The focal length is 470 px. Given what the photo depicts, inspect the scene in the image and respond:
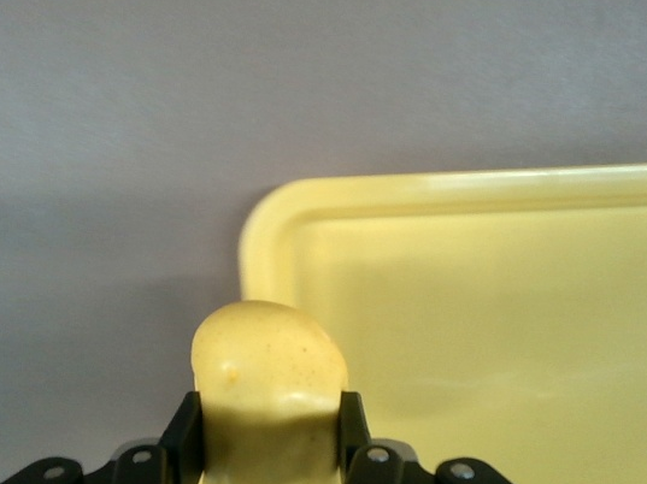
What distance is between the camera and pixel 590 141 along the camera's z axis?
0.25m

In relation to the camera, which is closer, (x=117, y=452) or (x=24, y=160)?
(x=117, y=452)

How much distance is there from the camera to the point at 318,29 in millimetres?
232

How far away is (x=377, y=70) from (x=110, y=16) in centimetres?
13.5

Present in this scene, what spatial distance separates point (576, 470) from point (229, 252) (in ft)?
0.80

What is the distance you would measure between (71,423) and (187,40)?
0.750 feet

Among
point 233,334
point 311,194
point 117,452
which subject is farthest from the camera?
point 311,194

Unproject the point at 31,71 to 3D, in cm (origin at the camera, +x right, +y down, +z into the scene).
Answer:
(-14.9, -8.7, 23.3)

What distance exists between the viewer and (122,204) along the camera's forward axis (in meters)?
0.25

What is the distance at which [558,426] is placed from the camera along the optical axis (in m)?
0.28

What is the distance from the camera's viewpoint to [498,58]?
0.795 ft

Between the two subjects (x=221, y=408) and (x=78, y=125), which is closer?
(x=221, y=408)

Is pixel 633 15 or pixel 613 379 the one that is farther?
pixel 613 379

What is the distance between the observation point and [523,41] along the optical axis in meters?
0.24

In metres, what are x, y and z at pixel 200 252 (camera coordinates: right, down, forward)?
(-0.068, 0.006, 0.253)

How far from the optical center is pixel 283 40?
23.3 cm

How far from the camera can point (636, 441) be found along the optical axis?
0.914 feet

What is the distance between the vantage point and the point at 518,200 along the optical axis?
24.1 centimetres

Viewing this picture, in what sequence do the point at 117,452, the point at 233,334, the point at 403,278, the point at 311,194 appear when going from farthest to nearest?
the point at 403,278 → the point at 311,194 → the point at 233,334 → the point at 117,452

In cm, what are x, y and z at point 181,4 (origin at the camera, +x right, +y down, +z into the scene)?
(-7.0, -11.6, 22.9)

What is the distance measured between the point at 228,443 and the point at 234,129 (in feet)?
0.52

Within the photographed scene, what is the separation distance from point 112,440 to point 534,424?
25.3 centimetres

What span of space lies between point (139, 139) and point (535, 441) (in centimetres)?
28.4
